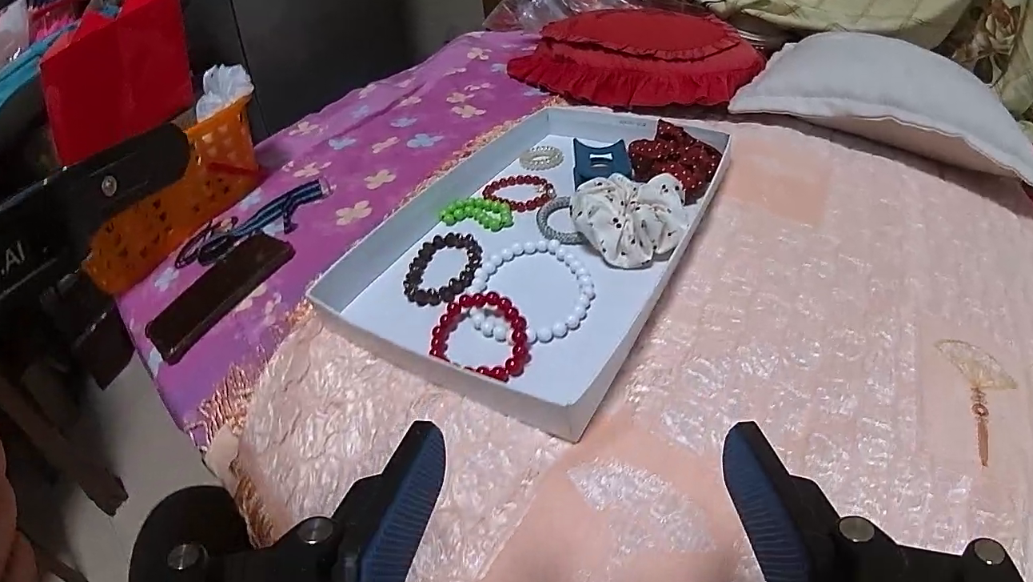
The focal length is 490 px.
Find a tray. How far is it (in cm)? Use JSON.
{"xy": [547, 402], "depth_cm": 23.3}
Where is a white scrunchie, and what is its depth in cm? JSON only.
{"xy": [632, 222], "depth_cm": 33.6}
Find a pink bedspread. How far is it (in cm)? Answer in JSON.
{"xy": [392, 134], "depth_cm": 58.9}
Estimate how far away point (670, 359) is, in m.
0.286
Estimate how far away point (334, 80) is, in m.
1.259
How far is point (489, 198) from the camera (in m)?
0.421
